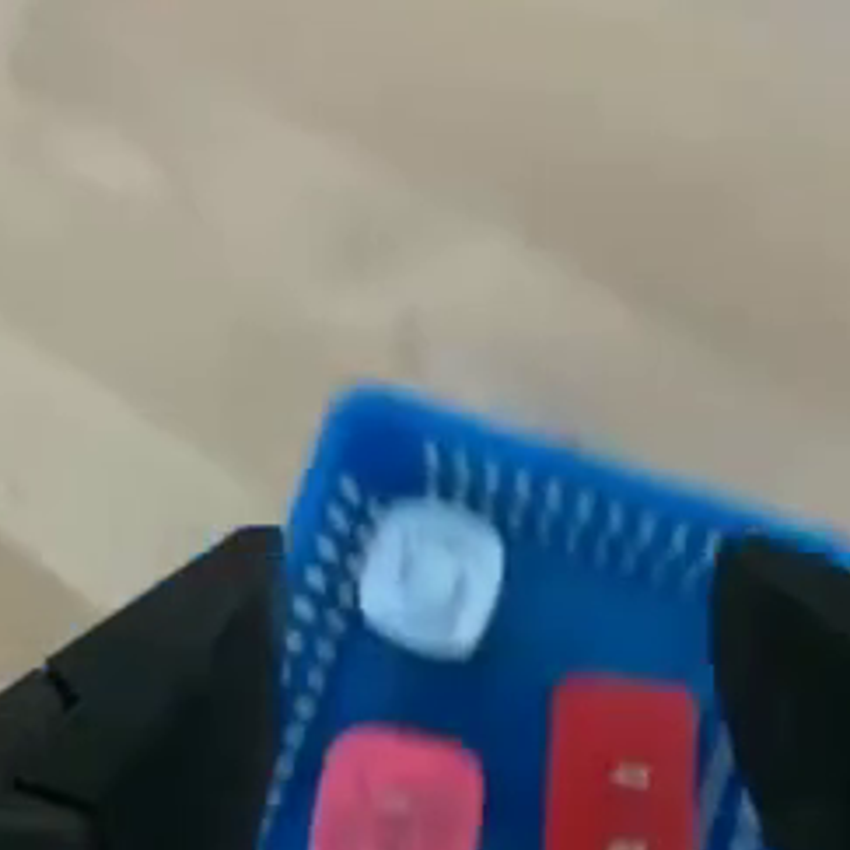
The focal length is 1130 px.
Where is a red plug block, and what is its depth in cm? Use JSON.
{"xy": [624, 722], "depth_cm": 21.6}
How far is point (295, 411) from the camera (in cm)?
29.6
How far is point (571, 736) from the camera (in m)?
0.22
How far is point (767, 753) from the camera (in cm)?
9.2
